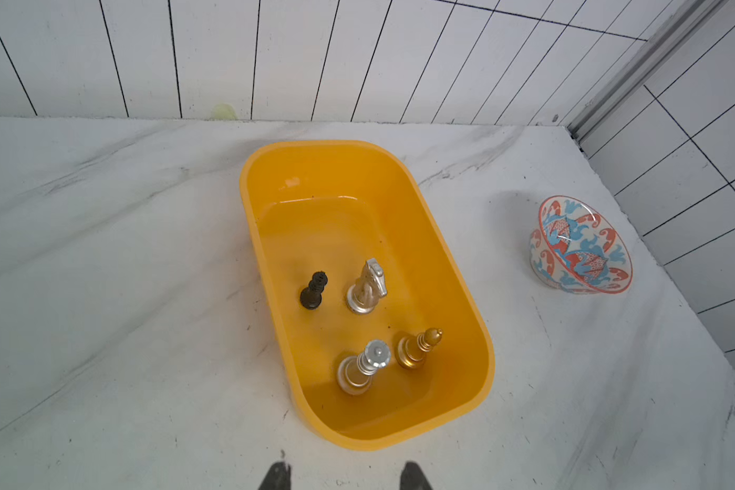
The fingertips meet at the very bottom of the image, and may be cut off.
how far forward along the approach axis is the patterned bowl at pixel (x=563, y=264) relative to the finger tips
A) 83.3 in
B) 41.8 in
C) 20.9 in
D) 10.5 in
D

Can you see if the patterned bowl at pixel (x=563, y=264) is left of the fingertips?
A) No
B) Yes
A

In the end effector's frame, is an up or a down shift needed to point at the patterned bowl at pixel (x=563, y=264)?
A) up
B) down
B

